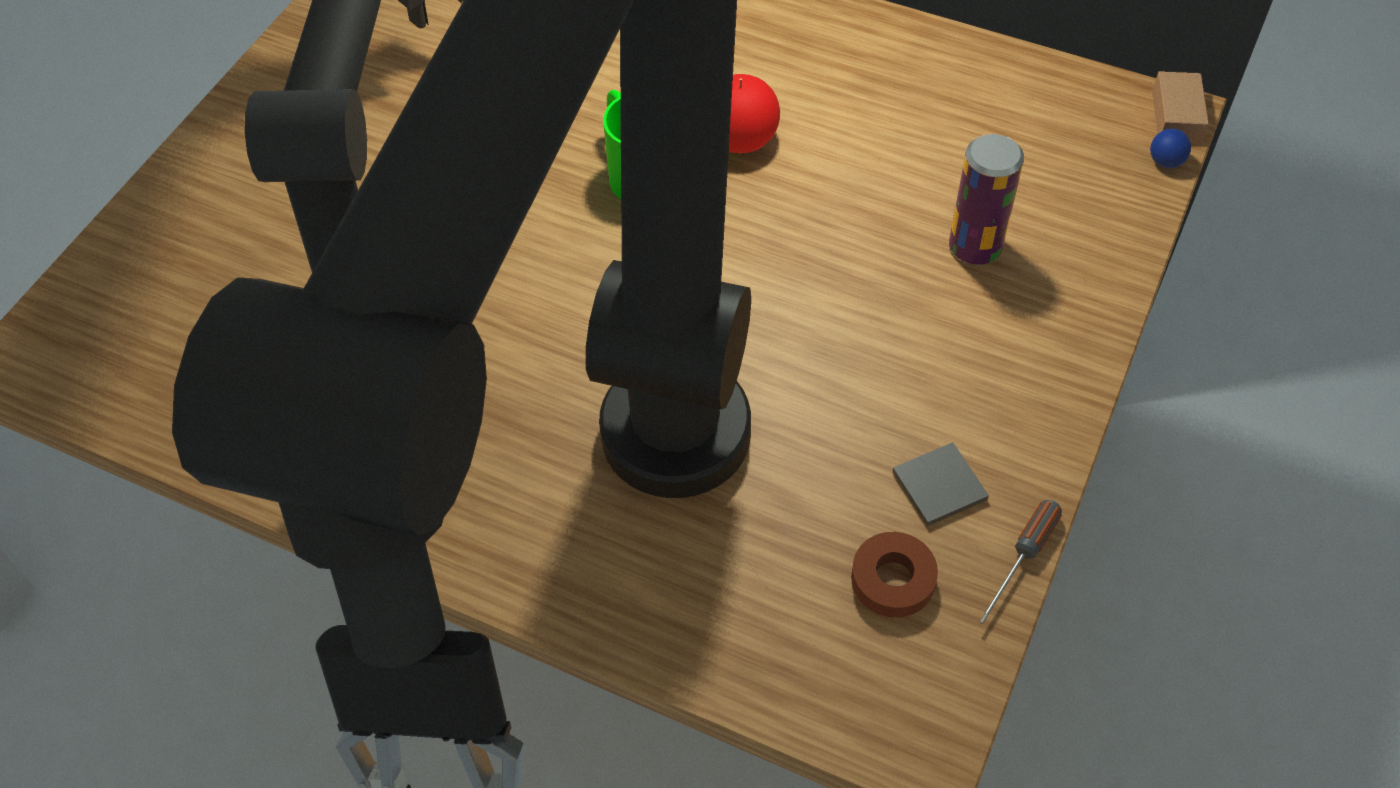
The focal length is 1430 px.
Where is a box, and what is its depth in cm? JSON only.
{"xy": [1181, 104], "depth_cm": 148.2}
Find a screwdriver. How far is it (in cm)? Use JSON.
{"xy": [1032, 539], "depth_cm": 121.3}
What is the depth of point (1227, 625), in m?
2.05
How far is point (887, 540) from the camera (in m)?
1.22
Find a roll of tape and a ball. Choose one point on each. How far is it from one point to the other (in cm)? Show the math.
Roll of tape: pixel (885, 593), depth ≈ 118.8 cm
Ball: pixel (1170, 148), depth ≈ 144.3 cm
Difference in the image plane ≈ 52.1 cm
Depth difference = 144.3 − 118.8 = 25.5 cm
Distance = √(difference in the image plane² + depth difference²) = √(52.1² + 25.5²) = 58.0 cm
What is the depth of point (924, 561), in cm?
120.4
